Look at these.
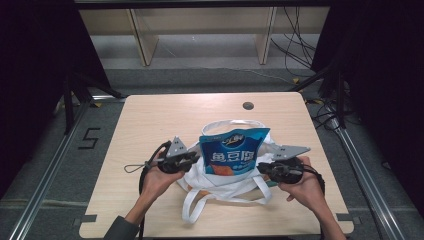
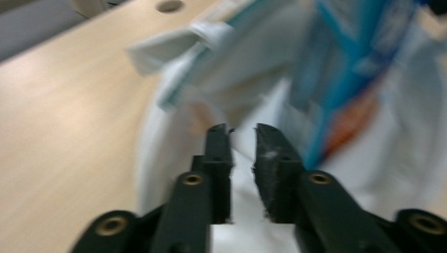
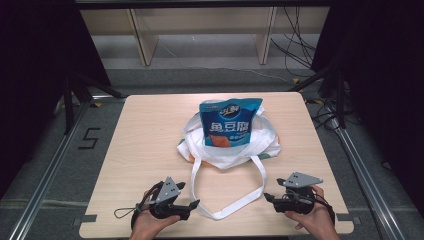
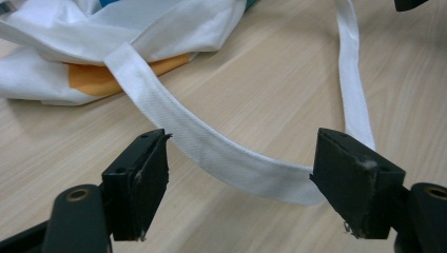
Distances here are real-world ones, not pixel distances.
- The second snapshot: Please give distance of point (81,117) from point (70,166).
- 6.3cm
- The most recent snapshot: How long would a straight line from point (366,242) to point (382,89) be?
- 15.2cm
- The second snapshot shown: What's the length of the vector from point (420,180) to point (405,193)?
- 1.8cm
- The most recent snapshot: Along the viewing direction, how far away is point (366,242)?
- 12.2cm
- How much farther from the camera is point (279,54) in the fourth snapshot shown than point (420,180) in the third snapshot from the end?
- 5.8cm
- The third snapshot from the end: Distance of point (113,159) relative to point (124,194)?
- 4.1cm
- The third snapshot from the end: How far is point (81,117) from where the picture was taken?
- 26.1cm
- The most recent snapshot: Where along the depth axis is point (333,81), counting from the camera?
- 21.6cm
